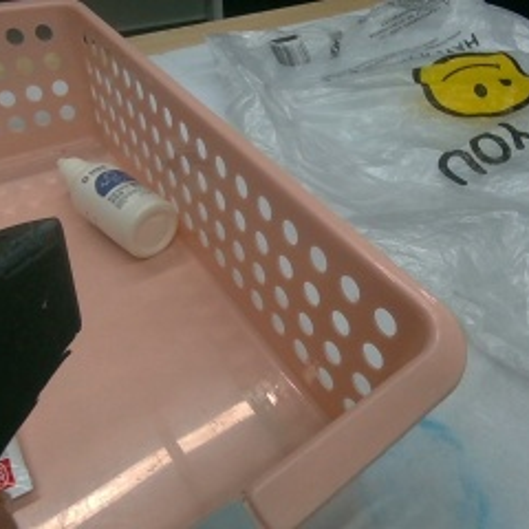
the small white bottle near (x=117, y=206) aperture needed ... 2.9 centimetres
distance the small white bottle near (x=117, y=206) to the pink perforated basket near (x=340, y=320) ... 12.8 centimetres
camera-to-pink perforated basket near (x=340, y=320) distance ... 15.2 centimetres
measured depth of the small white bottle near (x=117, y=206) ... 22.3 centimetres
